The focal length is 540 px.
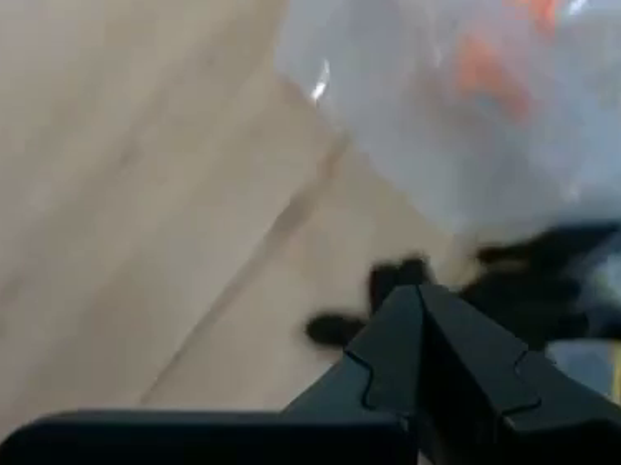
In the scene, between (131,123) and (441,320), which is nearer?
(441,320)

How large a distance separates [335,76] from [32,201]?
0.162 meters

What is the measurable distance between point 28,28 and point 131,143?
2.61 inches

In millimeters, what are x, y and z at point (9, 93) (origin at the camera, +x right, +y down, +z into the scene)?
(-130, -61, 246)

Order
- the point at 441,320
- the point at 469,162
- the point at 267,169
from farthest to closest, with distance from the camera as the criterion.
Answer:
the point at 469,162 > the point at 267,169 > the point at 441,320

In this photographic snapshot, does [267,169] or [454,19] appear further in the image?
[454,19]

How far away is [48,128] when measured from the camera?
249mm

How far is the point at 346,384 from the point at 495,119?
1.005 ft

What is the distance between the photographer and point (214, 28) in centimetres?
28.1

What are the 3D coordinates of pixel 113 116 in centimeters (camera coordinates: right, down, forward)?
(-9.0, -5.4, 25.9)

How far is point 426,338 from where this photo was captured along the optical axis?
83 millimetres

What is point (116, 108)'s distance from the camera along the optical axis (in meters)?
0.260

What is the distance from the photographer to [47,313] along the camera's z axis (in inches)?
9.40

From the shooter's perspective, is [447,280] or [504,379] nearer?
[504,379]

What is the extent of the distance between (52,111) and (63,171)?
28 mm

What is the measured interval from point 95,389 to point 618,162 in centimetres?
35.9

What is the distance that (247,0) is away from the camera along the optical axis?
0.289 meters

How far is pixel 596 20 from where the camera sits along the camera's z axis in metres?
0.381

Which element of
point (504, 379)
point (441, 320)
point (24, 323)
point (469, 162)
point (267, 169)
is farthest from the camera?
point (469, 162)

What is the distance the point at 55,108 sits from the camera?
0.251 meters

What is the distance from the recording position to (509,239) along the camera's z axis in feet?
1.057

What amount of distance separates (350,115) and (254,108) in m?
0.054

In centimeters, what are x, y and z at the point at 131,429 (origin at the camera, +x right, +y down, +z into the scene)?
(-1.1, 1.3, 3.6)
